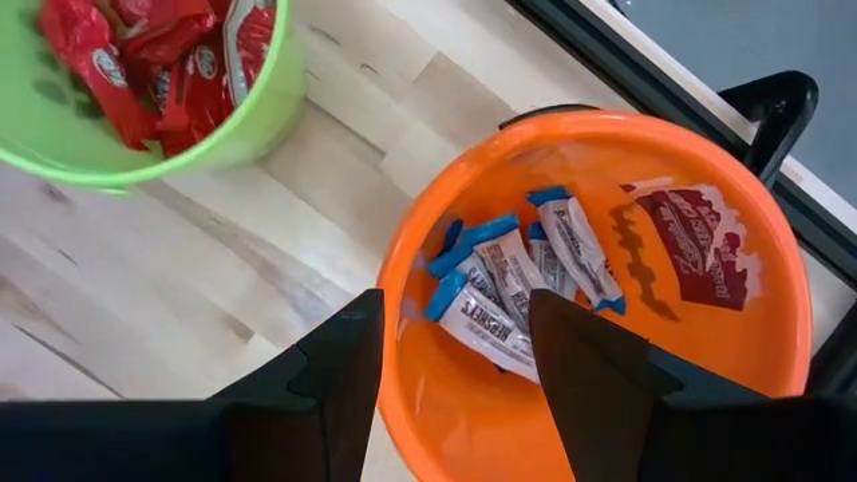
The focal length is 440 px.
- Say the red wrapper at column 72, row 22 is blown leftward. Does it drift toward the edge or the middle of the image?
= the edge
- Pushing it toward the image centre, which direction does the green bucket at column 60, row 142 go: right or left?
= right
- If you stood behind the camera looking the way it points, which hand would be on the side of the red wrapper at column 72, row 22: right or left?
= left
